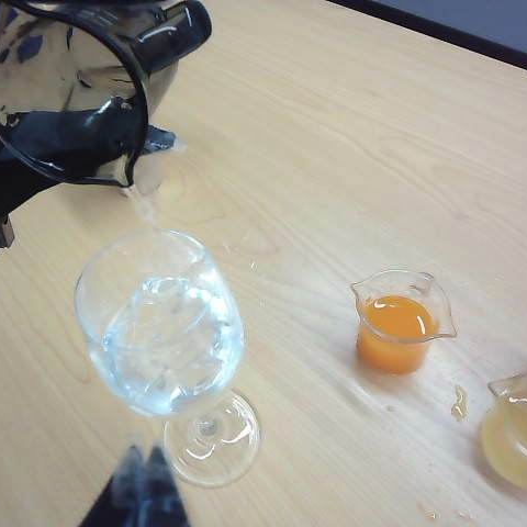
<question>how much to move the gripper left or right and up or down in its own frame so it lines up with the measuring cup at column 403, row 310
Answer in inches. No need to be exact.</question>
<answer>6 inches to the right / 5 inches down</answer>
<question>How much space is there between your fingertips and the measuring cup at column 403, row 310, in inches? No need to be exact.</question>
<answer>12 inches</answer>
